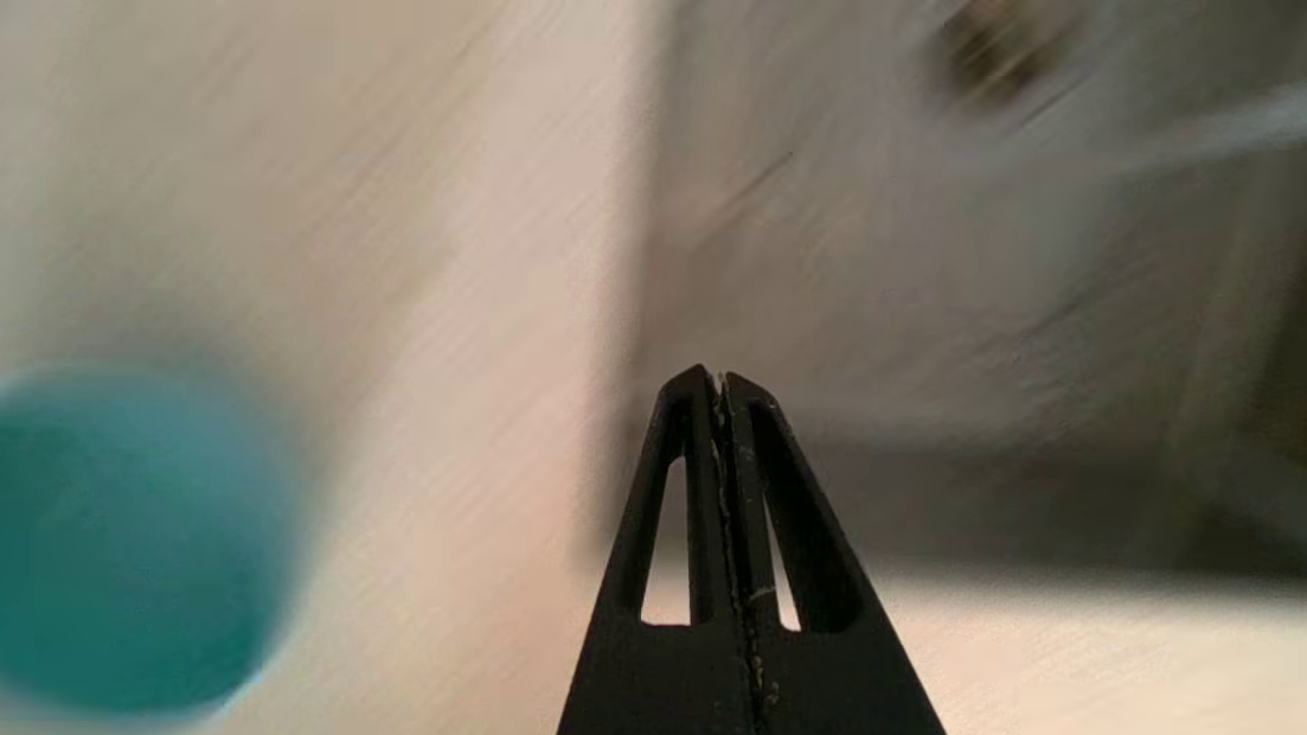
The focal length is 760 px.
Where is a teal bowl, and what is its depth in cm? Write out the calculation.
Position in the image: (85, 547)
Endpoints: (89, 377), (89, 711)
Apparent size = 711 - 377 = 334 px
True size ≈ 12.1 cm
Distance = focal length × true size / apparent size = 760 × 12.1 / 334 = 27.5 cm
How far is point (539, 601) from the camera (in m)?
0.306
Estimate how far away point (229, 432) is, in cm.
27.5
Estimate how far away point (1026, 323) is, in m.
0.349
